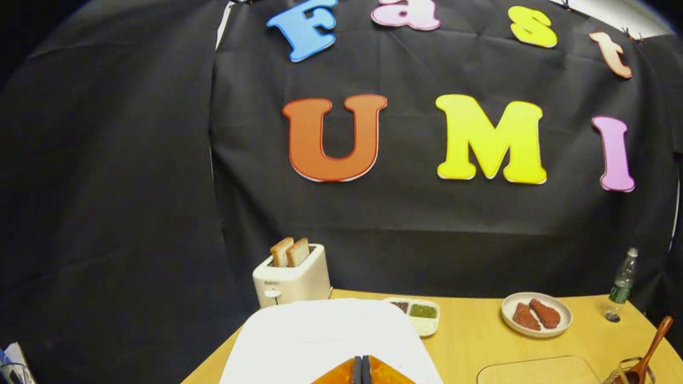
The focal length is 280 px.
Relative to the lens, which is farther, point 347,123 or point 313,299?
point 347,123

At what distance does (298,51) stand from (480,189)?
0.758 meters

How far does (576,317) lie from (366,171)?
0.751 metres

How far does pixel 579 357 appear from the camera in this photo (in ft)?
0.915

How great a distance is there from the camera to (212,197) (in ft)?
2.622

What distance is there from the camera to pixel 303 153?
2.614 feet

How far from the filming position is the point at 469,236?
0.712 m

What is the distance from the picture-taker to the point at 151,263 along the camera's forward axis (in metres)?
0.613

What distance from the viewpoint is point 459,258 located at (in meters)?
0.722

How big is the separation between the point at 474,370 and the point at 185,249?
829 mm

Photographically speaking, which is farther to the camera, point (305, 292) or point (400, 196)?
point (400, 196)

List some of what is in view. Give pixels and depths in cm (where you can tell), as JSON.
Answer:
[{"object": "white toaster", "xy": [291, 273], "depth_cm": 51.6}, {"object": "small sauce dish", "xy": [416, 314], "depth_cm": 55.4}, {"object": "wooden spoon", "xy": [652, 352]}, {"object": "wooden table", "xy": [475, 339], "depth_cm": 43.5}, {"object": "water bottle", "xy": [622, 284]}, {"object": "white rice cooker", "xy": [306, 347]}]

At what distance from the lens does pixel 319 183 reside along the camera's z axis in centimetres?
79.6

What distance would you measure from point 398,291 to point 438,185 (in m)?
0.390

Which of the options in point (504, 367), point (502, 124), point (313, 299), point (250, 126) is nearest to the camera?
point (504, 367)

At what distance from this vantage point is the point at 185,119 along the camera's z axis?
2.355ft

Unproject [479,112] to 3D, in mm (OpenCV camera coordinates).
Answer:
(388, -286, 693)

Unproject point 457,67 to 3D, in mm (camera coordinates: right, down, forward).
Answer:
(327, -453, 693)
